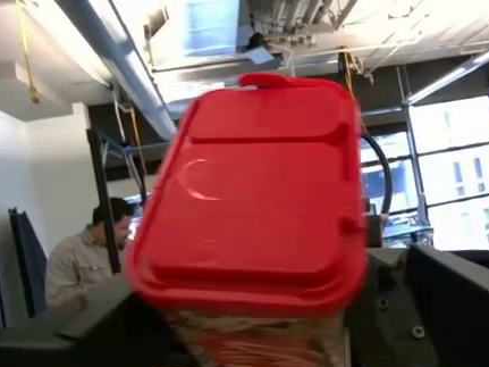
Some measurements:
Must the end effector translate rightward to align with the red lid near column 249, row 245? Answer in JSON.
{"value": false}

